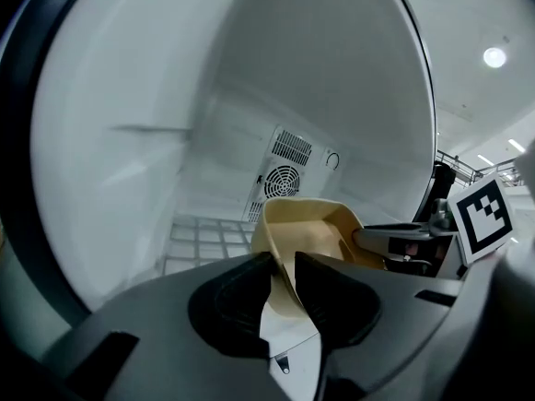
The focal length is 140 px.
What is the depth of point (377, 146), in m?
0.238
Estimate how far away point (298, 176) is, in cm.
29.1
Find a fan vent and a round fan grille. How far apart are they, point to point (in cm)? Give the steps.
Fan vent: at (292, 147), depth ≈ 26.9 cm
Round fan grille: at (282, 182), depth ≈ 27.0 cm
Difference in the image plane ≈ 7.0 cm
Depth difference = 27.0 - 26.9 = 0.1 cm
Straight-line distance = √(difference in the image plane² + depth difference²) = √(7.0² + 0.1²) = 7.0 cm
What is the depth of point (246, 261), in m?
0.079
